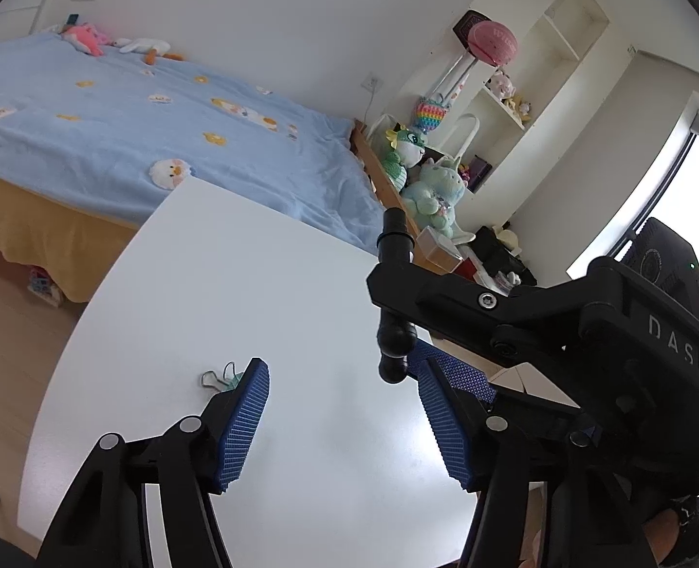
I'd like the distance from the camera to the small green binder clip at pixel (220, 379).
179 millimeters
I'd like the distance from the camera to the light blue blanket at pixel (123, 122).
431 millimeters
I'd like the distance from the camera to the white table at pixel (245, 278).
258 millimeters
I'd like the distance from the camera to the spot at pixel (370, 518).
158 millimeters
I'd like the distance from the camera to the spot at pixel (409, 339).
93 millimeters
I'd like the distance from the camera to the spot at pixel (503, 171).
1386 millimeters
